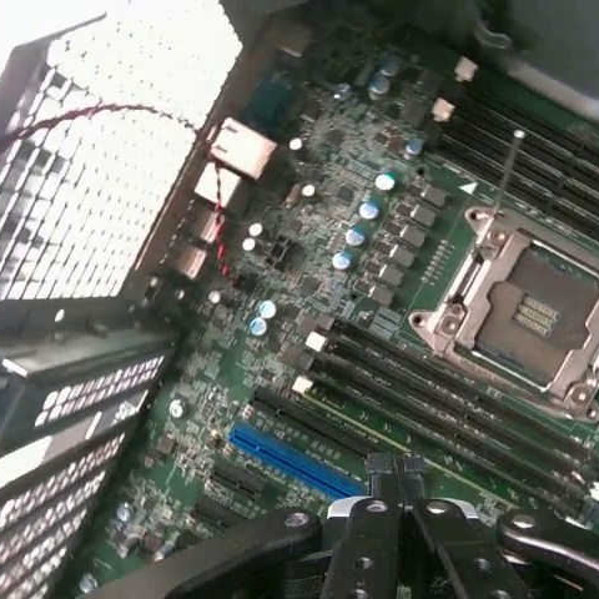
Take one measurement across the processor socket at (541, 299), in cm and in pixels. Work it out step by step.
Physical size ~ 7.7 cm
Opposite edges: (496, 386), (572, 242)
Apparent size = sqrt((572 - 496)**2 + (386 - 242)**2) = 163 px
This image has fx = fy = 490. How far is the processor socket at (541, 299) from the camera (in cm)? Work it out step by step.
Depth = focal length * physical size / apparent size = 490 * 7.7 / 163 = 23.1 cm
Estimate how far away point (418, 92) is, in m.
0.230
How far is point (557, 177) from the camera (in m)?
0.227
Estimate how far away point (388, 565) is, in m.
0.080
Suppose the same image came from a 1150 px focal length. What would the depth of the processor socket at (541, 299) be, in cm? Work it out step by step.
Depth = focal length * physical size / apparent size = 1150 * 7.7 / 163 = 54.3 cm
